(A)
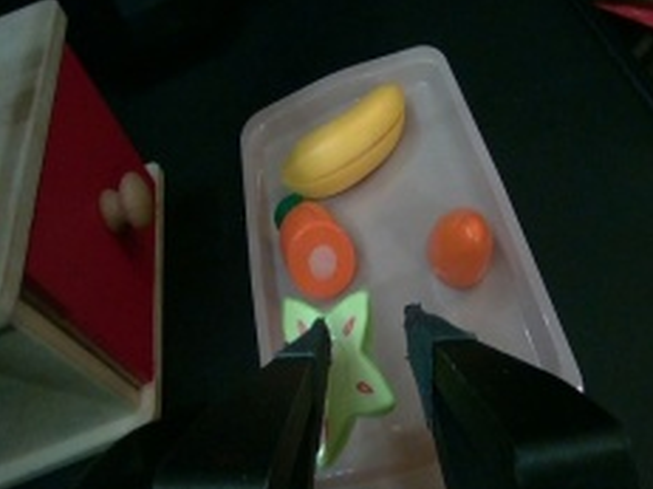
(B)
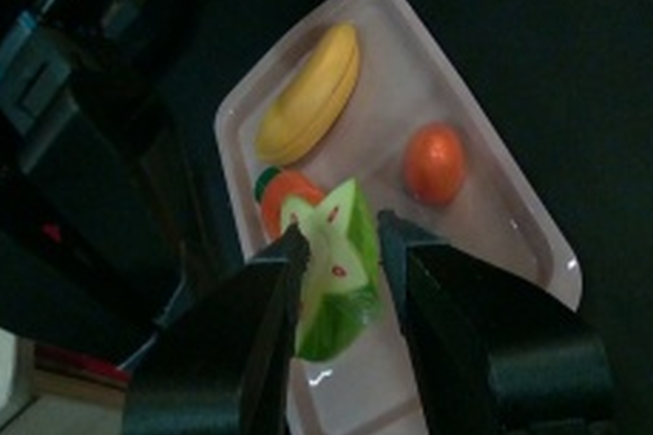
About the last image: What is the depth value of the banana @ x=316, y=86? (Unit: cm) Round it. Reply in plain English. The distance between the lens and the banana @ x=316, y=86 is 27 centimeters.
